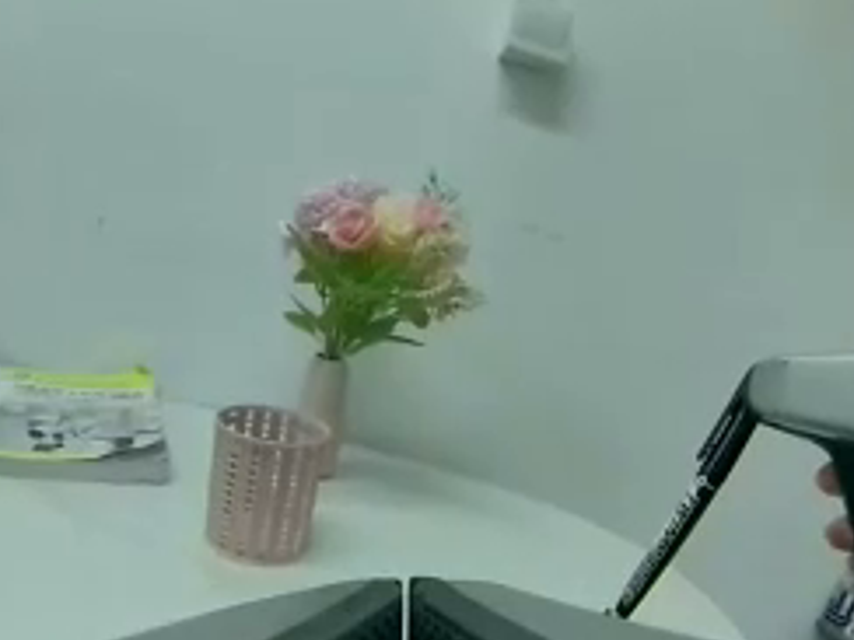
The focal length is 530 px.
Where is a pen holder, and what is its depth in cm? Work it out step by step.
Position in the image: (271, 484)
Opposite edges: (212, 479), (317, 490)
Apparent span = √((317 − 212)² + (490 − 479)²) = 106 px
Actual span ≈ 7.8 cm
Depth = focal length × actual span / apparent span = 530 × 7.8 / 106 = 39.0 cm
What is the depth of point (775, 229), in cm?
77.5
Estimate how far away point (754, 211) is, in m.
0.766
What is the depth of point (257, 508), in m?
0.370
